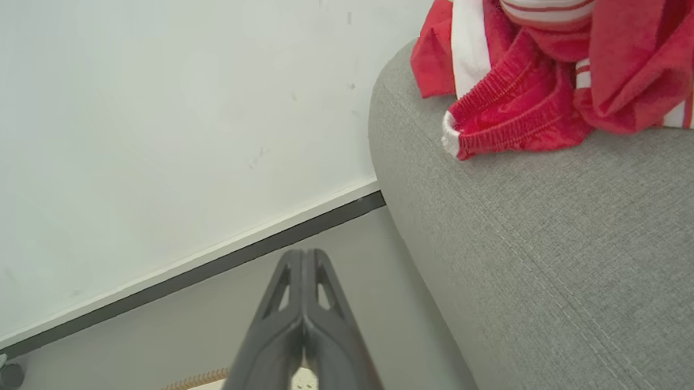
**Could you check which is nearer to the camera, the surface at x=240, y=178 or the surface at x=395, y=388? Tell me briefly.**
Should be the surface at x=395, y=388.

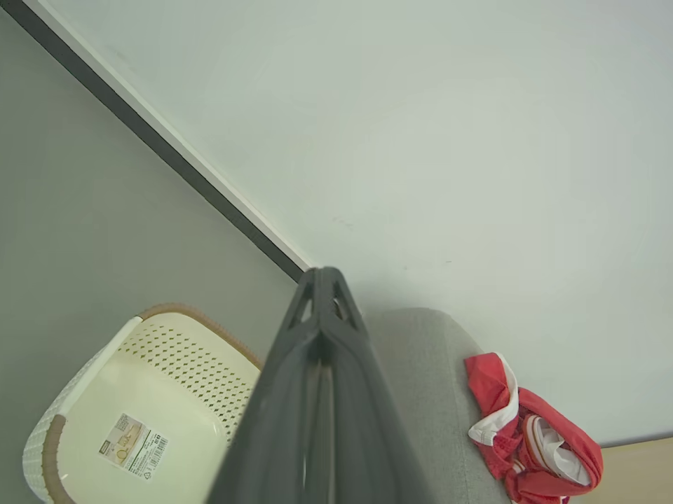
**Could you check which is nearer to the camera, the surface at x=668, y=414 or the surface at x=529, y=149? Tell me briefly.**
Should be the surface at x=529, y=149.

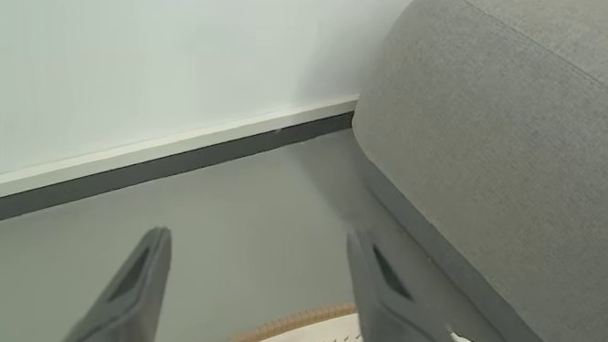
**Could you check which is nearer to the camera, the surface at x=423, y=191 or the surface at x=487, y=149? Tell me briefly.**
Should be the surface at x=487, y=149.

